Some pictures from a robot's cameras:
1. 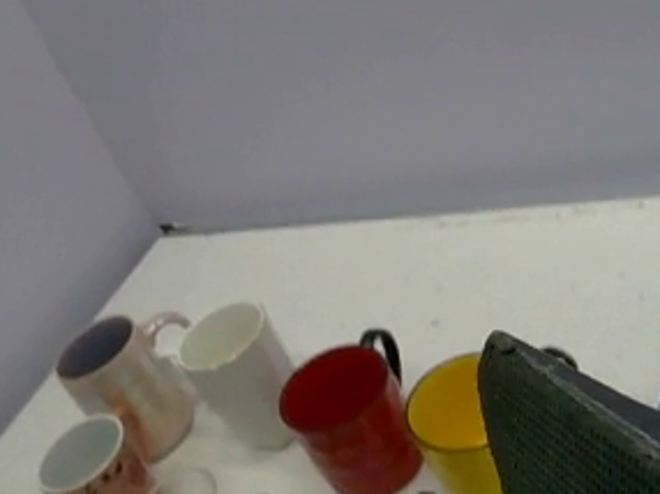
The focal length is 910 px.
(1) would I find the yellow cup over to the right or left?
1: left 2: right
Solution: 2
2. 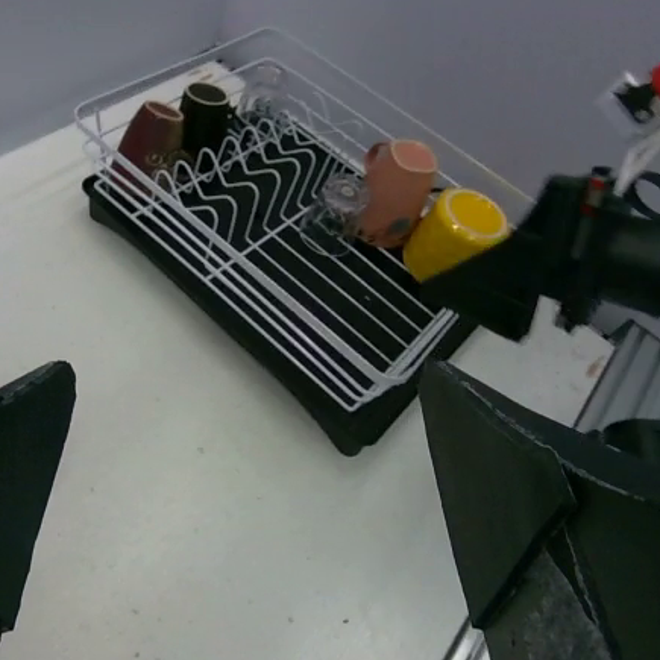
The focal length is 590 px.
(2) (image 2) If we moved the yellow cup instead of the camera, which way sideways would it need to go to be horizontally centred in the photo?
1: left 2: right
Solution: 1
